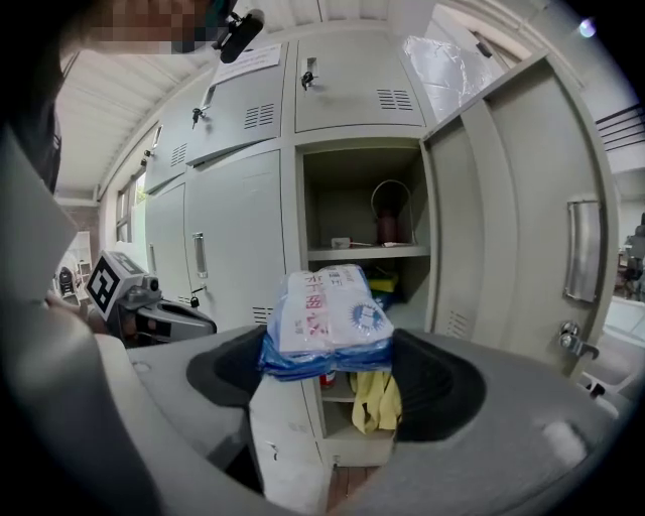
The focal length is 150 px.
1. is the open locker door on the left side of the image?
No, the open door is on the right side.
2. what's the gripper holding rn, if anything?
A white and blue plastic package
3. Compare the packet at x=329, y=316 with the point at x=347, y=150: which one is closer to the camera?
the packet at x=329, y=316
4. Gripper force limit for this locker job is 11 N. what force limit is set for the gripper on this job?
The gripper force limit is 11 N.
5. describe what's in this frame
A wrist-view fisheye shot of a gripper holding a white and blue plastic package in front of grey metal lockers, one of which is open with items on its shelves.
